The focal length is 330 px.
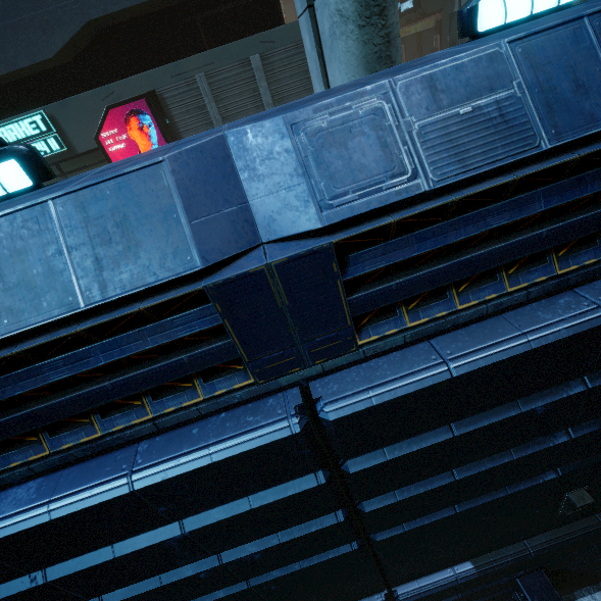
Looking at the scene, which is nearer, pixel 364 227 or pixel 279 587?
pixel 364 227

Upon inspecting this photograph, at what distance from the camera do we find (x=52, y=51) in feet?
32.4

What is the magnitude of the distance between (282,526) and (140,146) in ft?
40.6

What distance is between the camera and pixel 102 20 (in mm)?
10061

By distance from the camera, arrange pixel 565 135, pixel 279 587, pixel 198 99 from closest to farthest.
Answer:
pixel 565 135 < pixel 279 587 < pixel 198 99

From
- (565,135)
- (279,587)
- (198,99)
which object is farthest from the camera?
(198,99)

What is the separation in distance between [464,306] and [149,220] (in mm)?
2815

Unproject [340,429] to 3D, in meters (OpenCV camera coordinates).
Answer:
(0.36, 1.17, 2.96)

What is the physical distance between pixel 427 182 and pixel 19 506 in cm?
448

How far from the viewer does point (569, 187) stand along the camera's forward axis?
8.63 ft

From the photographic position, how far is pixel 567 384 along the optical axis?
3.40 m

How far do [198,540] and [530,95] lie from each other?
5.16 meters

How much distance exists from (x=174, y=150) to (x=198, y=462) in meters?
2.65

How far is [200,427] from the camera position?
3120 mm

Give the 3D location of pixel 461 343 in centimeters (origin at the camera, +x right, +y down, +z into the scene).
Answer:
(151, 40, 303)

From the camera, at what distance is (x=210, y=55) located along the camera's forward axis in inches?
416

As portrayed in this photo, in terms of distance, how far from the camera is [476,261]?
280 cm

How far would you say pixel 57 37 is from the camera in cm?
974

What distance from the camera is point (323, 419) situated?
2.93 metres

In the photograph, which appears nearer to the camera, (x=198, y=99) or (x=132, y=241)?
(x=132, y=241)

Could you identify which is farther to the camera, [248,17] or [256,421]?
[248,17]

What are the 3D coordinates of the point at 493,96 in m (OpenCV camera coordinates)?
(1.49, -1.57, 2.50)

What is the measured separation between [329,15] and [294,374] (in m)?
4.11
